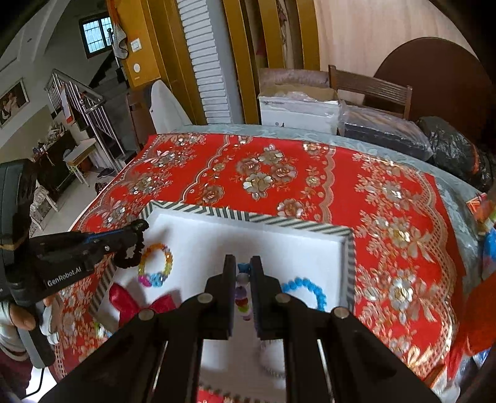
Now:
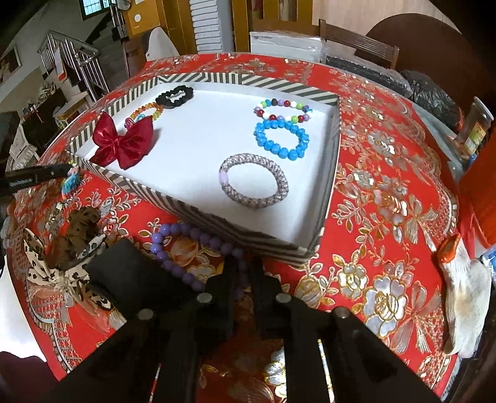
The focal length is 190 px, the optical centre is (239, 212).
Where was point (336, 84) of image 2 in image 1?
[362, 183]
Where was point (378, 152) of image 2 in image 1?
[395, 310]
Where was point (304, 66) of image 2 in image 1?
[325, 154]
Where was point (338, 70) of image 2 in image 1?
[361, 153]
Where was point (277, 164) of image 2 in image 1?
hidden
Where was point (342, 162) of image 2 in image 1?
hidden
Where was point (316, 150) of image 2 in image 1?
hidden
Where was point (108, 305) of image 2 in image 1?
out of view
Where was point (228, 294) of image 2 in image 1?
on the gripper
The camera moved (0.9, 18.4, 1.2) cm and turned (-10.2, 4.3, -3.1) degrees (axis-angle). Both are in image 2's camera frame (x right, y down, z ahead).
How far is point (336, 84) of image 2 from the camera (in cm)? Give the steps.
In image 1: (362, 183)
Lens distortion: too large to triangulate
Depth ≈ 30.2 cm
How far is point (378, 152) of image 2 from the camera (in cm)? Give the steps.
In image 1: (395, 310)
Lens distortion: too large to triangulate
Depth ≈ 18.6 cm
